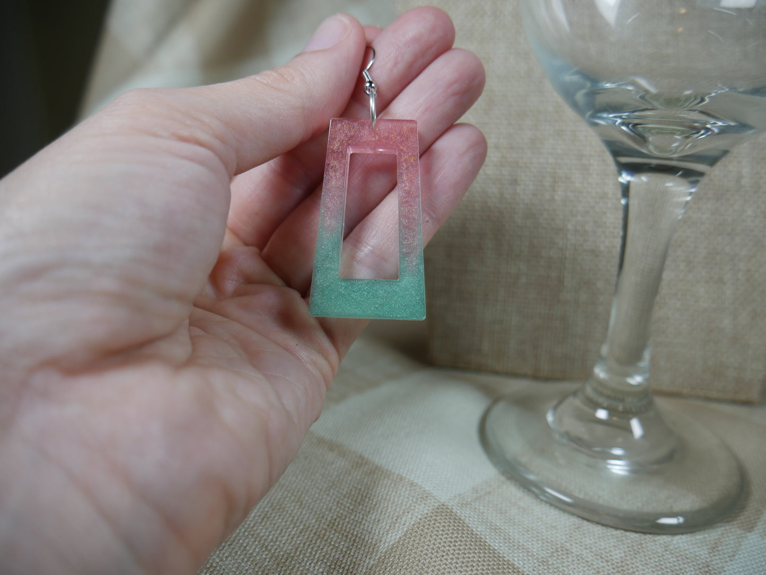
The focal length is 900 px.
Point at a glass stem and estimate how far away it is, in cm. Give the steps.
Pixel: (637, 286)
Endpoints: (614, 410), (660, 171)
Span in pixels = sqrt((660 - 614)^2 + (410 - 171)^2) = 243 px
Actual span ≈ 6.2 cm
Distance from the camera = focal length * actual span / span in pixels = 900 * 6.2 / 243 = 23.0 cm
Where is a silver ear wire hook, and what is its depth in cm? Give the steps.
Pixel: (371, 88)
Endpoints: (368, 46), (373, 129)
Span in pixels = sqrt((373 - 368)^2 + (129 - 46)^2) = 83 px
Actual span ≈ 2.0 cm
Distance from the camera = focal length * actual span / span in pixels = 900 * 2.0 / 83 = 21.7 cm
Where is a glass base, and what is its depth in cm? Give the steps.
Pixel: (614, 466)
Endpoints: (483, 423), (740, 496)
Span in pixels = sqrt((740 - 483)^2 + (496 - 423)^2) = 267 px
Actual span ≈ 6.8 cm
Distance from the camera = focal length * actual span / span in pixels = 900 * 6.8 / 267 = 22.9 cm
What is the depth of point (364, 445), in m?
0.231
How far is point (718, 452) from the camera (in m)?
0.238
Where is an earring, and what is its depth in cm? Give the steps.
Pixel: (334, 213)
Endpoints: (366, 316), (373, 50)
Span in pixels = sqrt((373 - 366)^2 + (316 - 50)^2) = 266 px
Actual span ≈ 6.2 cm
Distance from the camera = focal length * actual span / span in pixels = 900 * 6.2 / 266 = 21.0 cm
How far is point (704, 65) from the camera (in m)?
0.197
